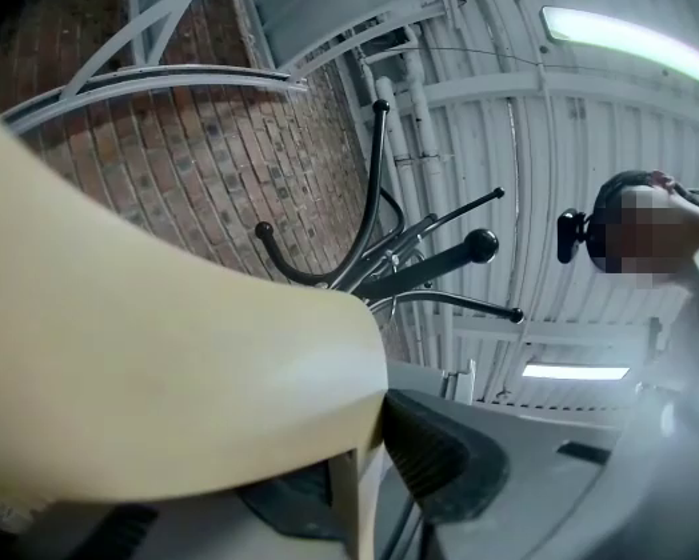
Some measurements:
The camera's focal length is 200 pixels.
Which object has the greater depth, the surface at (308, 220) or the surface at (526, 408)? Answer: surface at (526, 408)
Would you say the surface at (506, 298) sits under 3 m away from the camera? Answer: yes
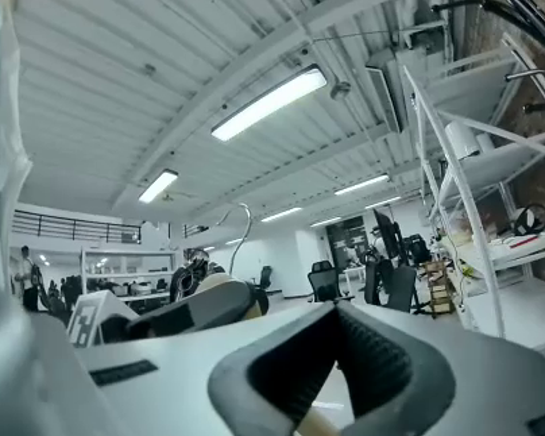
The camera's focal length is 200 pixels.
Which object has the greater depth, the surface at (266, 166) or the surface at (288, 254)? Answer: surface at (288, 254)
Would you say the surface at (193, 159) sits under 6 m away from the camera? Answer: yes
